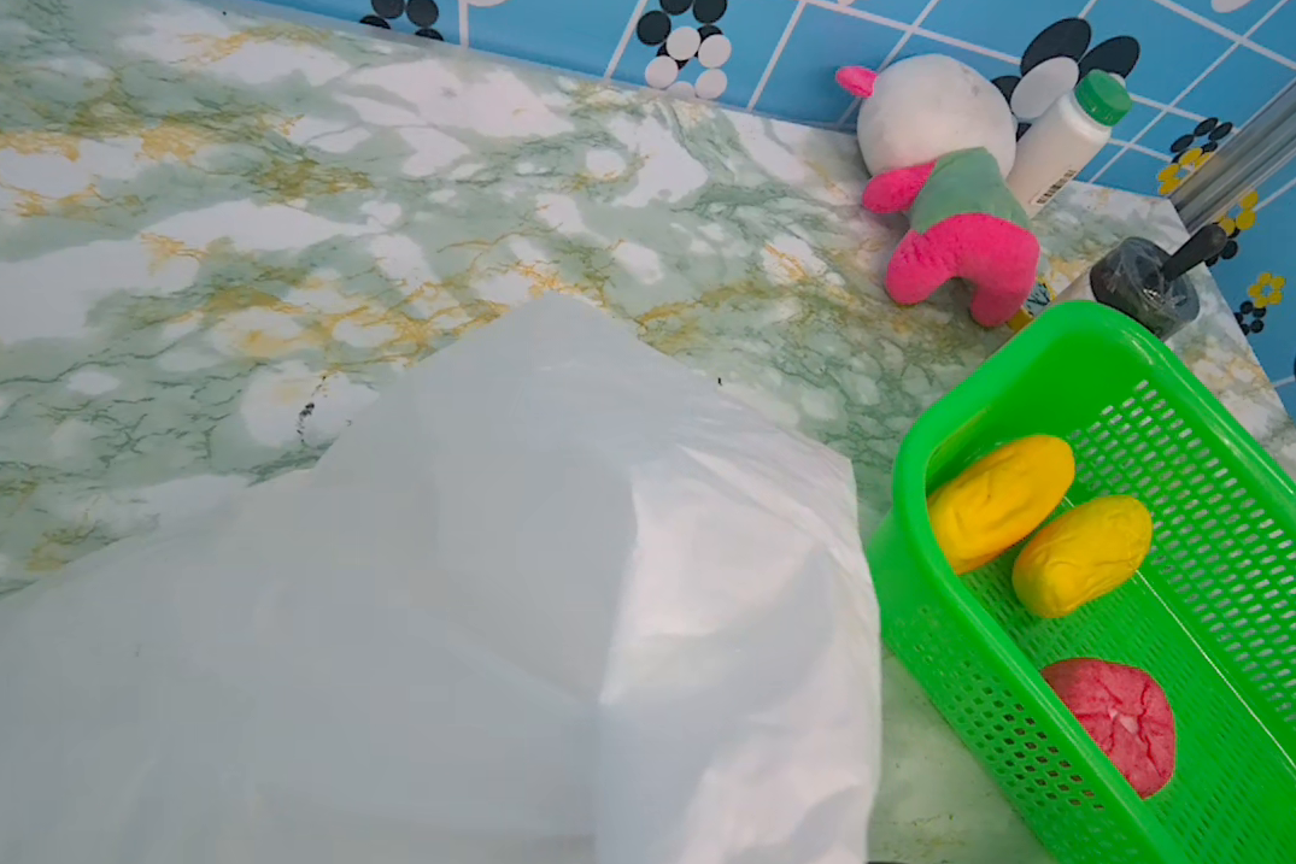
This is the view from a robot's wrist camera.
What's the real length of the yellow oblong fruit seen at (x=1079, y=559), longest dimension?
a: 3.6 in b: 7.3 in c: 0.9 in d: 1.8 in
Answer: a: 3.6 in
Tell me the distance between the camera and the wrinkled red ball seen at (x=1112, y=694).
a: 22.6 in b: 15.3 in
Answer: b: 15.3 in
